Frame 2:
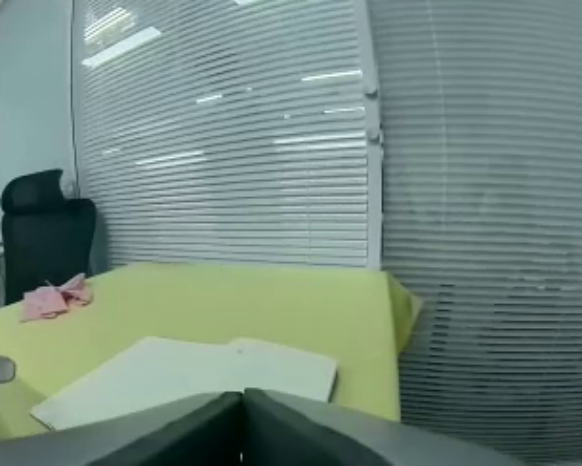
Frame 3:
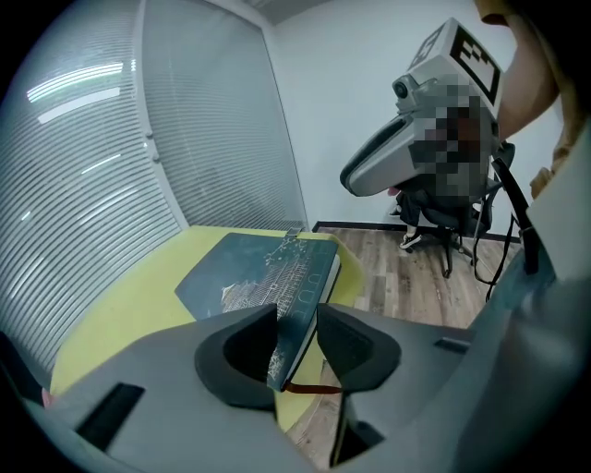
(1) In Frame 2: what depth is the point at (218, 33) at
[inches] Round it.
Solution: Approx. 28 in
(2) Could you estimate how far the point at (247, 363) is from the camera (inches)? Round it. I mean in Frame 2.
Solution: Approx. 12 in
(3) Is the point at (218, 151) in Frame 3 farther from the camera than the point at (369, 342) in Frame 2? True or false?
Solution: True
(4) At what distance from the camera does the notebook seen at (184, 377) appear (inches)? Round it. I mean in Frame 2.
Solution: Approx. 11 in
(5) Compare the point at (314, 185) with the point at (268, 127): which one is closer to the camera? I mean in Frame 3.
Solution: The point at (268, 127)
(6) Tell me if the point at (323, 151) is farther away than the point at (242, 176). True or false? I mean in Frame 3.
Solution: True
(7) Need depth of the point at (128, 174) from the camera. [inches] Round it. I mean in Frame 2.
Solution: Approx. 34 in
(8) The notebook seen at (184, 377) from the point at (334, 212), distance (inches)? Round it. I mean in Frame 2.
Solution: Approx. 21 in
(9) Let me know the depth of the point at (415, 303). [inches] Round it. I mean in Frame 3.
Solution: Approx. 28 in
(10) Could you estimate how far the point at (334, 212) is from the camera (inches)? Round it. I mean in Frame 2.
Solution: Approx. 28 in
